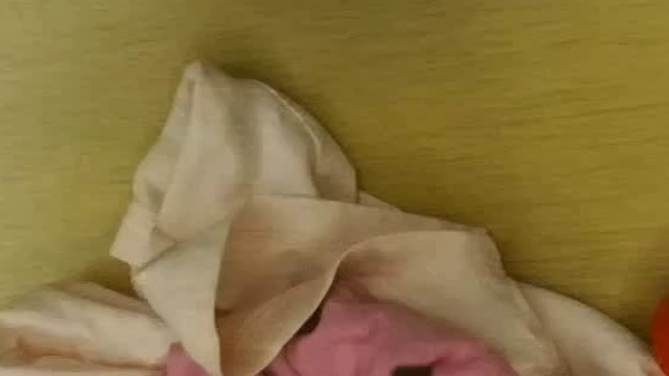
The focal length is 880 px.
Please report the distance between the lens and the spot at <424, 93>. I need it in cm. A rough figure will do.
~35cm
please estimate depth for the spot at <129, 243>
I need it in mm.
~385mm
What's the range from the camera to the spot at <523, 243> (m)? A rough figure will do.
~0.35m
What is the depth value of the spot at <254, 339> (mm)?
~308mm
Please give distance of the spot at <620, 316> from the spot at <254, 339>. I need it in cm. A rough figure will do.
~15cm
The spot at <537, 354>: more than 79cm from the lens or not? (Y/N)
N
